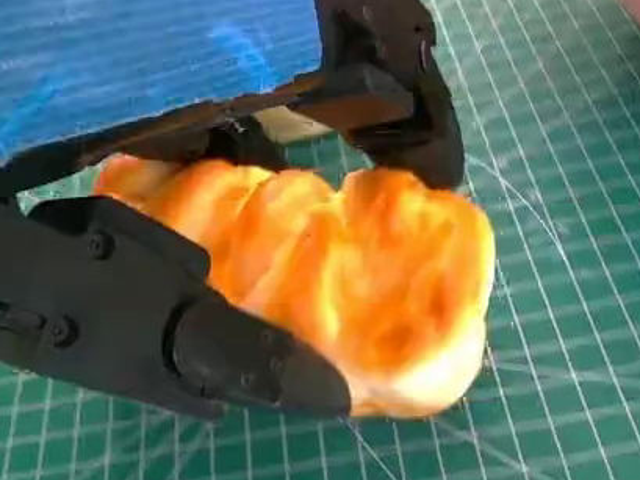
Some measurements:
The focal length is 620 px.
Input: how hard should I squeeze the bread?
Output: gently, it may squash
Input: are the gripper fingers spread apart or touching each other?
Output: They're spread apart, with the bread between them.
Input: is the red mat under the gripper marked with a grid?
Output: It has a grid, but the mat is green, not red.
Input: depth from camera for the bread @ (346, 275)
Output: 132 mm
